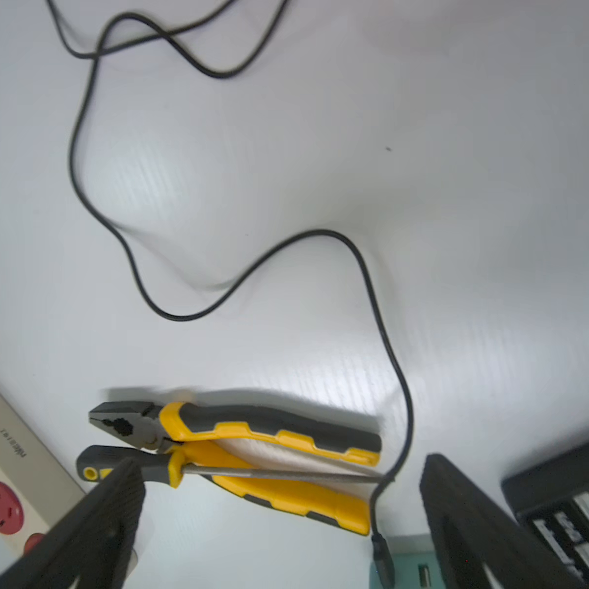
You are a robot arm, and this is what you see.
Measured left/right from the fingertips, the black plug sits 5.5 centimetres right.
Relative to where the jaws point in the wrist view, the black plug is 11.6 centimetres down.
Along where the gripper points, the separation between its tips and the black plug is 4.2 centimetres.
